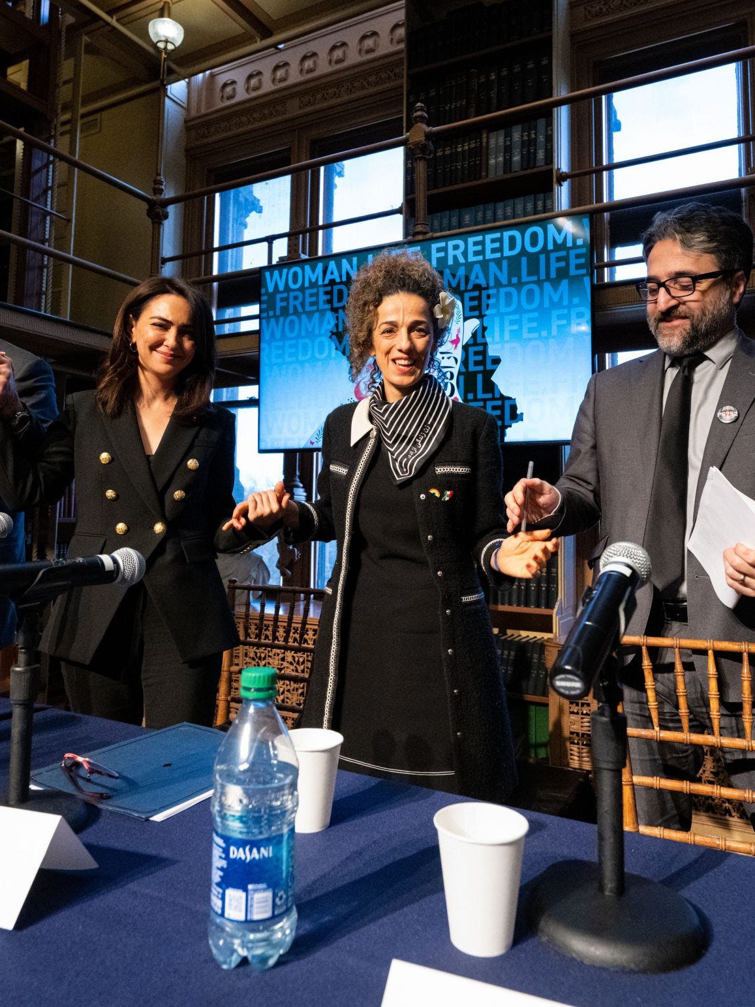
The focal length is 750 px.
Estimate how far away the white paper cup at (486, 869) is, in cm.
55.6
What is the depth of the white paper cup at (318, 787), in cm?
77.9
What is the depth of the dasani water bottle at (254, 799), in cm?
54.5
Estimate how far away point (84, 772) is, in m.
0.907
